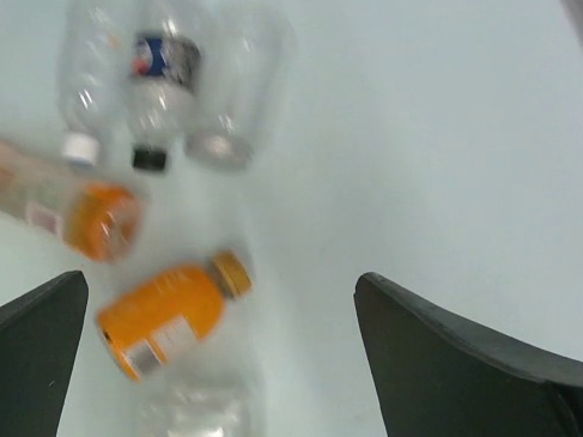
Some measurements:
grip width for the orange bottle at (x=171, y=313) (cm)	5.7
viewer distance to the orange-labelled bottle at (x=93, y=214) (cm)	35.8
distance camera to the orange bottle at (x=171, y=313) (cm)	33.7
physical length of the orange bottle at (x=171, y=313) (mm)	115
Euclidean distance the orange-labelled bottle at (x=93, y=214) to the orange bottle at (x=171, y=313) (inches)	3.8
